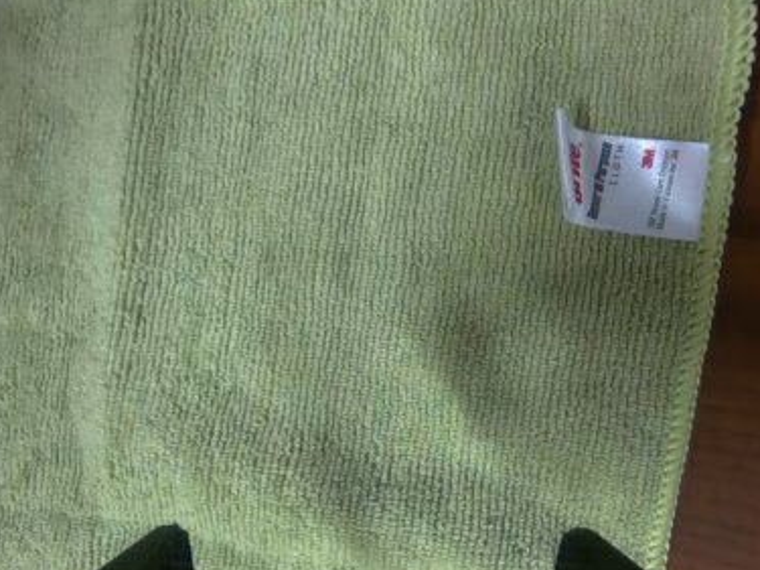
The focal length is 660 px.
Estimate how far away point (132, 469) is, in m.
0.175
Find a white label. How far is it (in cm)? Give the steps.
Location: (633, 179)
Edges: (561, 166), (703, 189)
Apparent span = √((703 − 561)² + (189 − 166)²) = 144 px
Physical span ≈ 3.2 cm
Distance from the camera = focal length × physical span / apparent span = 660 × 3.2 / 144 = 14.7 cm
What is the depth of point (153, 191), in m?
0.172
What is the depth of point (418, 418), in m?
0.162
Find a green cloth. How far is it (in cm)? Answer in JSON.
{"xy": [165, 276], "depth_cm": 17.2}
